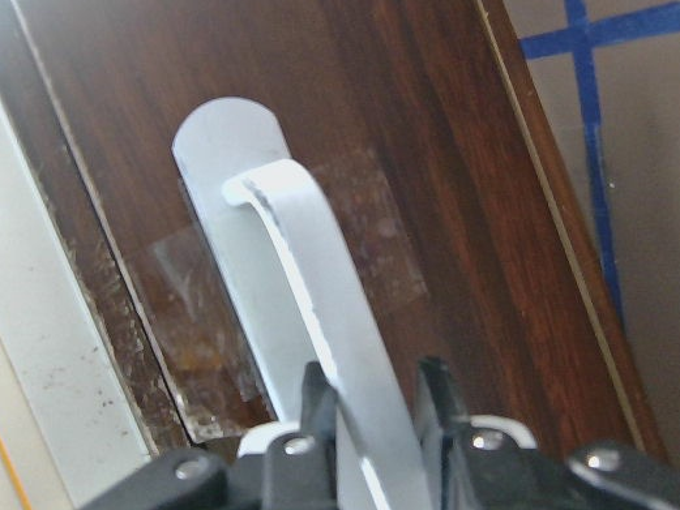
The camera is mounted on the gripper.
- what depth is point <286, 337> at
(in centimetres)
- Looks like 15.8 centimetres.
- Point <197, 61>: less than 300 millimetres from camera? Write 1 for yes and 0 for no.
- 1
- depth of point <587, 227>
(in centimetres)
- Its depth is about 27.5 centimetres.
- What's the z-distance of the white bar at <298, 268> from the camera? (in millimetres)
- The white bar at <298, 268> sits about 130 millimetres away.
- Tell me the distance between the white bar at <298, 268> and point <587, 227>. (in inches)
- 7.4 inches
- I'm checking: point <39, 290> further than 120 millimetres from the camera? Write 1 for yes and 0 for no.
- 1
